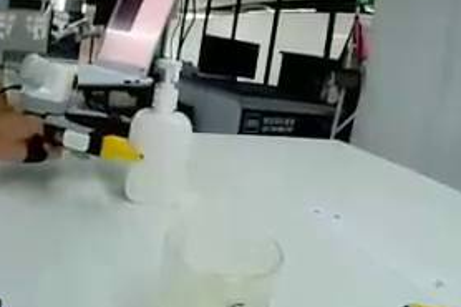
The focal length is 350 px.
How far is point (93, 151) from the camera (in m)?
0.42
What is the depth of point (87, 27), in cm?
411.8
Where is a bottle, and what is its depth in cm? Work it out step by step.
Pixel: (161, 131)
Opposite edges: (130, 129), (191, 135)
Size in the image = √((191 - 130)² + (135 - 129)²) = 61 px
Actual size ≈ 8.0 cm
Depth = focal length · actual size / size in the image = 350 · 8.0 / 61 = 45.9 cm
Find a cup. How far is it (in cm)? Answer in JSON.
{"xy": [201, 297], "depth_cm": 19.3}
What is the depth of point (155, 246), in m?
0.36
